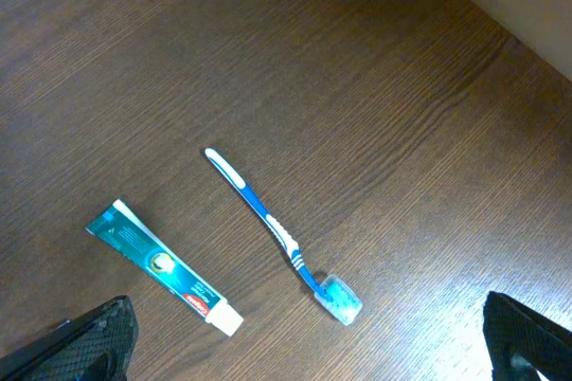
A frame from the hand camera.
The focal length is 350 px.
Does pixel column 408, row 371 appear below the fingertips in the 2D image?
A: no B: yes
B
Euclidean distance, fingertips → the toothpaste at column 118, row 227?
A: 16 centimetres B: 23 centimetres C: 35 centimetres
B
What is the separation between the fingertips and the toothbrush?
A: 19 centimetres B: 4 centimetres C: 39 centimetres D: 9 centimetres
A
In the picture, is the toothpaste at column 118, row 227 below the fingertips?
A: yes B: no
B
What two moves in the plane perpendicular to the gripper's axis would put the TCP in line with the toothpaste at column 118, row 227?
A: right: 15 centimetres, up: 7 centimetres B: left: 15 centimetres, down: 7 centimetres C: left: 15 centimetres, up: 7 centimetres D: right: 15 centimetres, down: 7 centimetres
B
